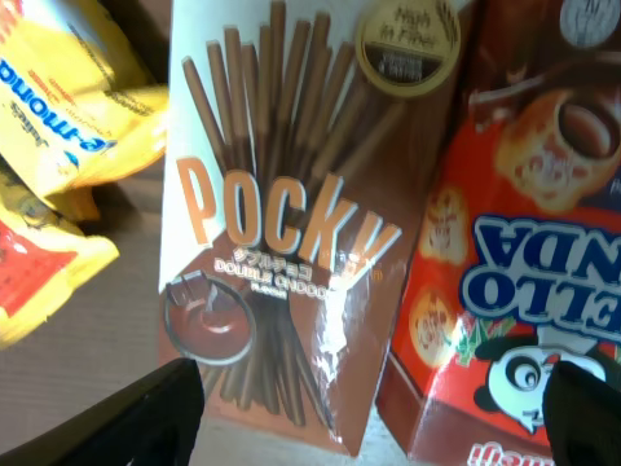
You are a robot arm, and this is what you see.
**Tell me whether the jaws would still fall short of the yellow cracker packet at [60, 99] once pushed 2.2 cm along their axis. Return a boolean.**
true

**Is the fingertip distance to the brown Pocky box at [312, 79] shorter than 11 cm? Return a boolean.**
true

**need to line the fingers up with the yellow cracker packet at [60, 99], which way, left or right? Reply in plain English.**
My answer: left.

